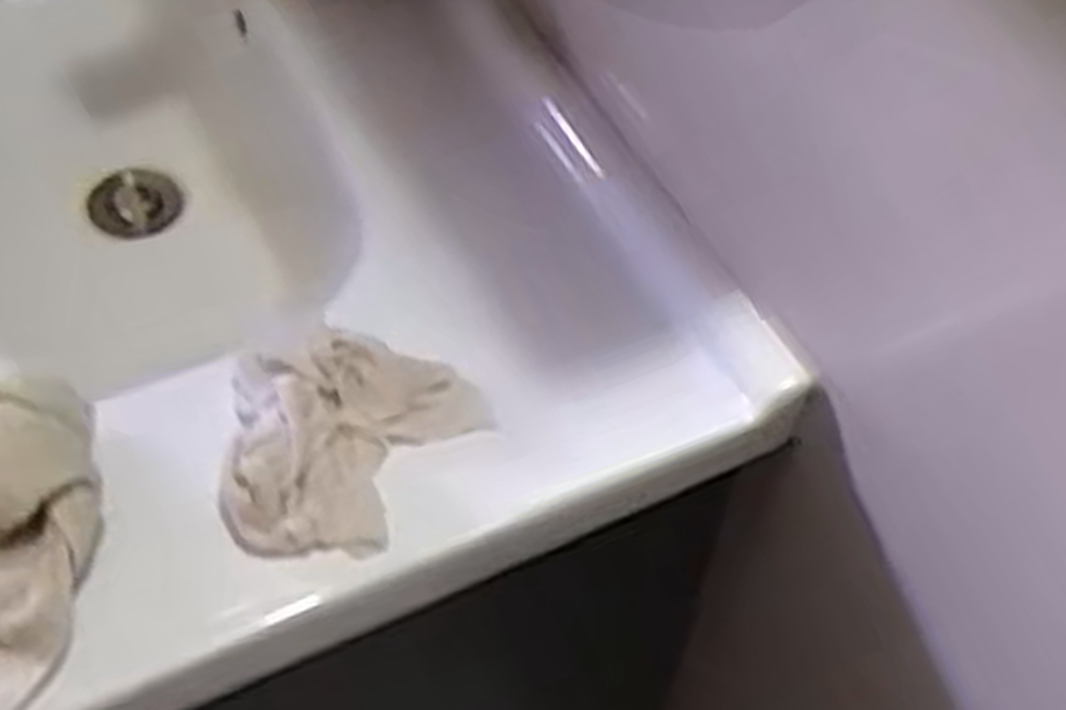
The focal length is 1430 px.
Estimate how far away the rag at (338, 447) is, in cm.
63.0
